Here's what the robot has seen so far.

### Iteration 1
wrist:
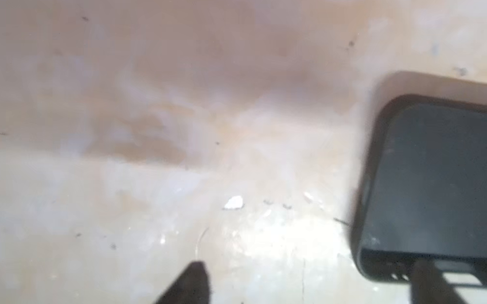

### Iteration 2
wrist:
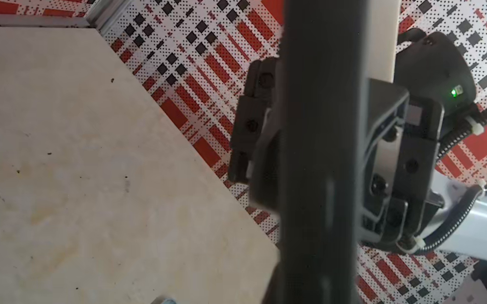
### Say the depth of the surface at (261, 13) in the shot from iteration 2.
0.672 m.

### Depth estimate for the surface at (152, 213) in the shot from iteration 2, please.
0.569 m.

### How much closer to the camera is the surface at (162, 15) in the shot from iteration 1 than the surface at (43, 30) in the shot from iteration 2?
0.519 m.

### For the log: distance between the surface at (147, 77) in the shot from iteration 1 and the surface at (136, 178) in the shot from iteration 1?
0.035 m.

